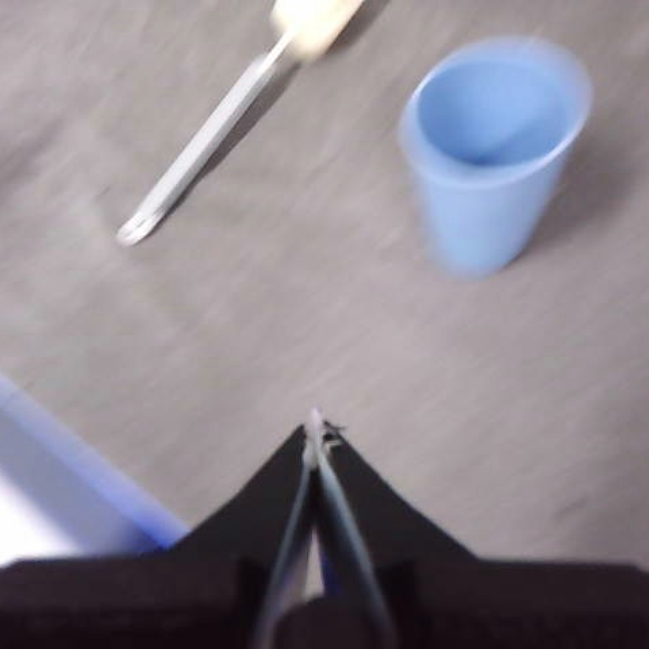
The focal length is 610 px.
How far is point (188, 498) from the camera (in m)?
0.360
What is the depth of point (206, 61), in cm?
51.5
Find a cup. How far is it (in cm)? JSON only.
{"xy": [492, 121], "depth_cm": 34.3}
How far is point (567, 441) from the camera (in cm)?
33.4
